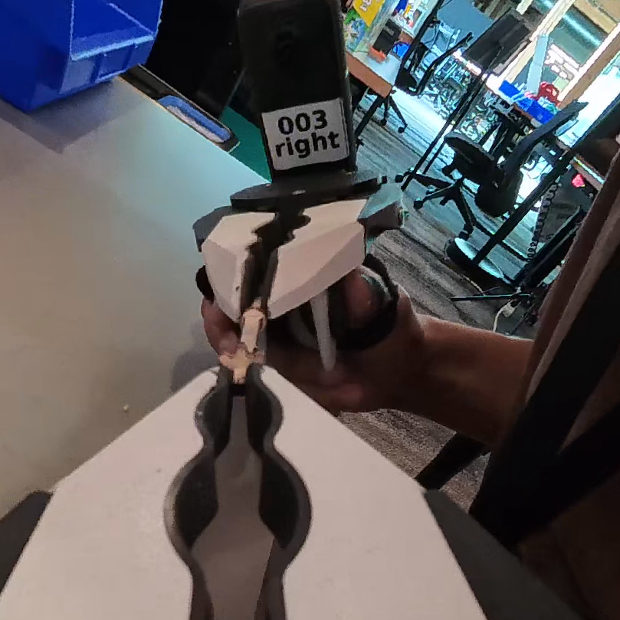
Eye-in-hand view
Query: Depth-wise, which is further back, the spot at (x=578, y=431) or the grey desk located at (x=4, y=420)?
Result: spot at (x=578, y=431)
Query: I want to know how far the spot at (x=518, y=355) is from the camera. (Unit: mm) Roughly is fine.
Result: 402
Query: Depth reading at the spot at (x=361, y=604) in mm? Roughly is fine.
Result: 73
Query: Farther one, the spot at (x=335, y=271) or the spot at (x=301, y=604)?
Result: spot at (x=335, y=271)
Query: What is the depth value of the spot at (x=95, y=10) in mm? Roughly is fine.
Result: 590
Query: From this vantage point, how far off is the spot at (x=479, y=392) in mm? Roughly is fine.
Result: 389
